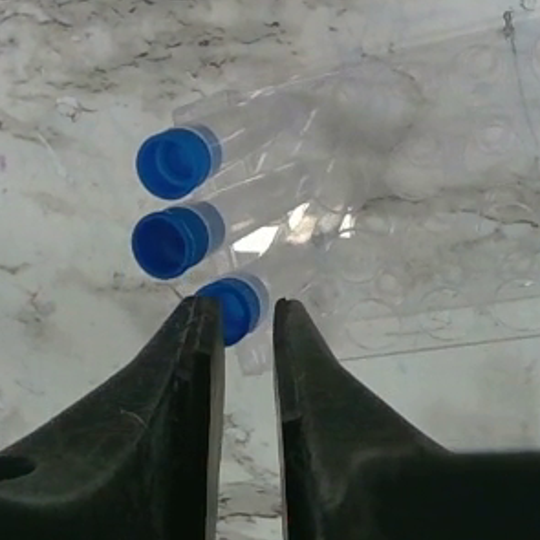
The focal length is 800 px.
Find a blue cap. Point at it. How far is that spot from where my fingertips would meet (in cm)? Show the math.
Where the fingertips would meet: at (247, 314), depth ≈ 14.9 cm
Blue cap: at (182, 152), depth ≈ 15.0 cm
Forward = object depth − fingertip depth = 15.0 − 14.9 = 0.1 cm
Right of the fingertips ≈ -1.2 cm
Down from the fingertips ≈ -3.0 cm
Straight-line distance = √(forward² + right² + down²) = √(0.1² + (-1.2)² + (-3.0)²) = 3.2 cm
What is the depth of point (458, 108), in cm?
21.7
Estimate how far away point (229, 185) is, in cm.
24.1
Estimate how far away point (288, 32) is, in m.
0.224
